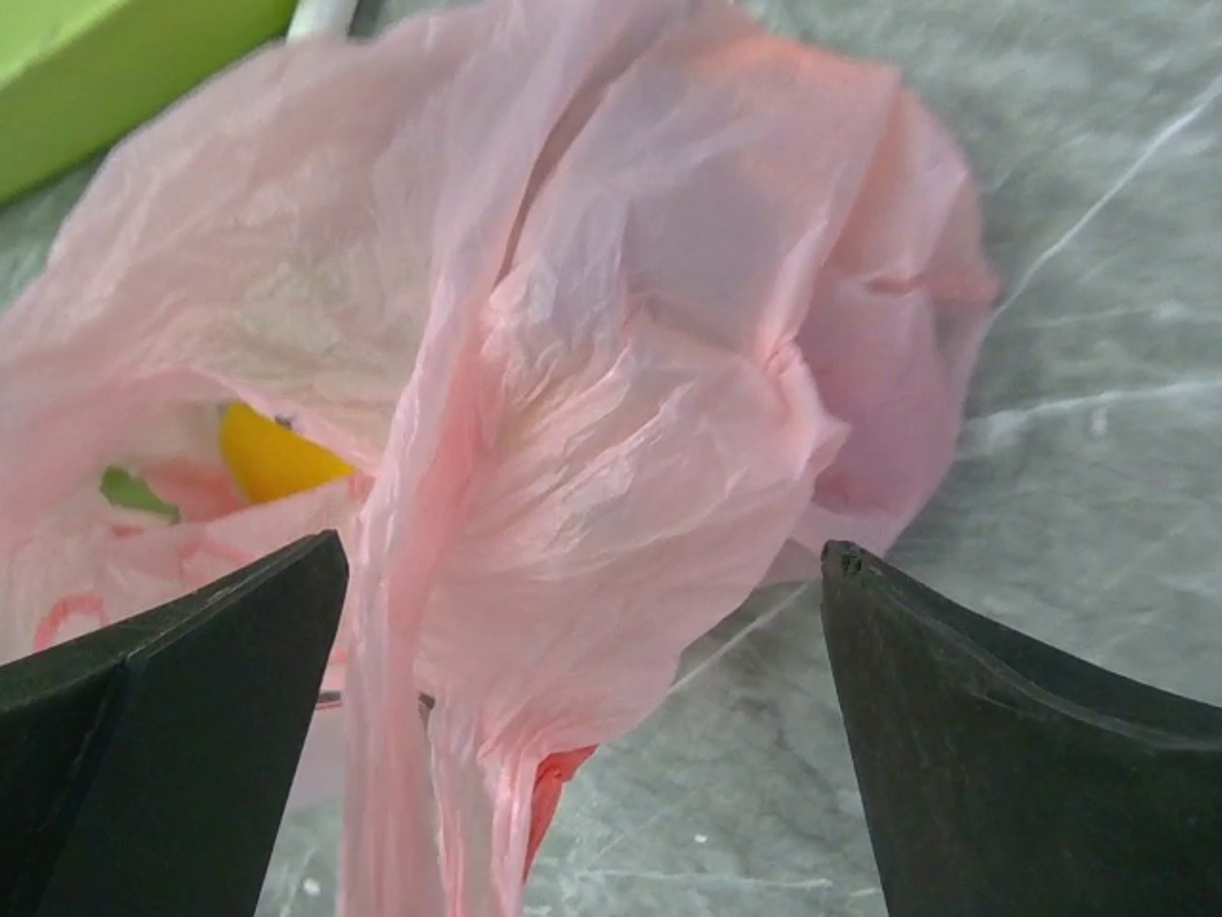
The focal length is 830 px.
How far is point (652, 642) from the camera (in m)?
0.220
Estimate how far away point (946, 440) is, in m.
0.273
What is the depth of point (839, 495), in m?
0.260
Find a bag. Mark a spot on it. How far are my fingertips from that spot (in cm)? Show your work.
Where the fingertips would meet: at (574, 559), depth ~ 14.9 cm
Bag: at (604, 383), depth ~ 20.7 cm
Forward = object depth - fingertip depth = 20.7 - 14.9 = 5.8 cm
Right of the fingertips ~ 0.5 cm
Down from the fingertips ~ -3.6 cm
Straight-line distance = sqrt(forward**2 + right**2 + down**2) = sqrt(5.8**2 + 0.5**2 + (-3.6)**2) = 6.8 cm
